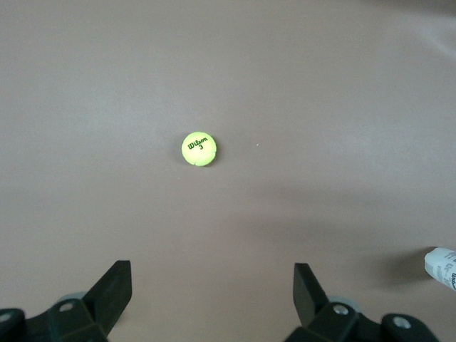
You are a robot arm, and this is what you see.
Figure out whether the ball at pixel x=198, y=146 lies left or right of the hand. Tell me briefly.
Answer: To bring the tool in line with the ball at pixel x=198, y=146, nudge it left.
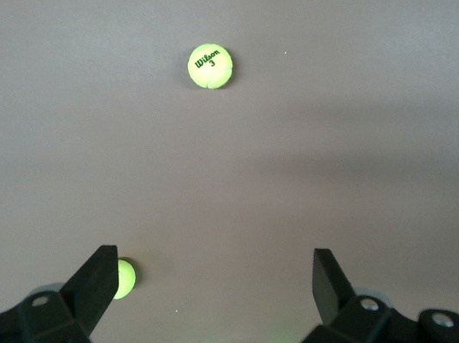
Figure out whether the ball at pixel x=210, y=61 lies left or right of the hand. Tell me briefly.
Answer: To bring the tool in line with the ball at pixel x=210, y=61, nudge it left.
